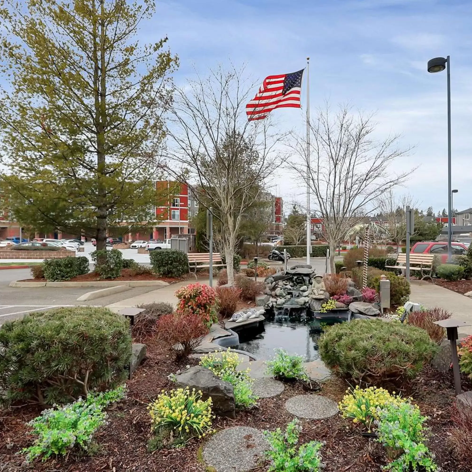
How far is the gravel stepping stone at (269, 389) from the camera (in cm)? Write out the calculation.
Edge pixels: (251, 389), (284, 386)
True size ≈ 32.9 cm
Apparent size = √((284 - 251)² + (389 - 386)²) = 33 px
Focal length ≈ 350 px
Depth = focal length · true size / apparent size = 350 · 32.9 / 33 = 348.9 cm
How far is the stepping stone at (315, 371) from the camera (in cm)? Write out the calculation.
Edge pixels: (307, 376), (329, 369)
True size ≈ 25.3 cm
Apparent size = √((329 - 307)² + (376 - 369)²) = 23 px
Depth = focal length · true size / apparent size = 350 · 25.3 / 23 = 385.0 cm
